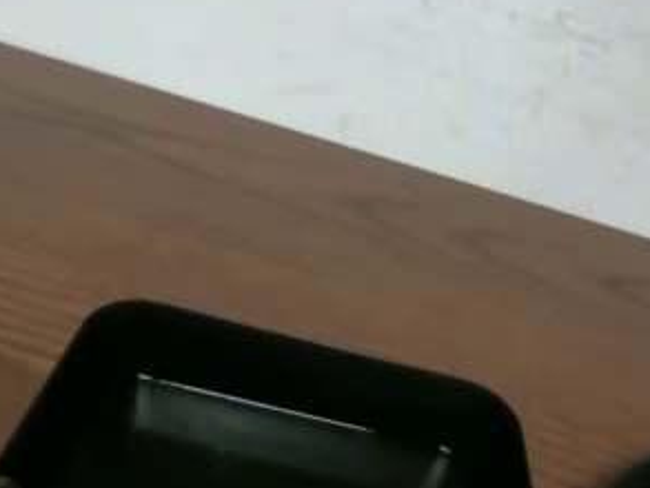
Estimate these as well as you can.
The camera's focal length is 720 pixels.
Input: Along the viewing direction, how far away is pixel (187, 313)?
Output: ~31.0cm
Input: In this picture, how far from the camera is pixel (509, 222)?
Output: ~55.4cm
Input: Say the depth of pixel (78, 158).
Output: ~47.9cm
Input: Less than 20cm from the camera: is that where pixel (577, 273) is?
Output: Nope
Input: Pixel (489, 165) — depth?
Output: ~58.0cm
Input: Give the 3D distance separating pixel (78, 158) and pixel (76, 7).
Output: ~15.2cm
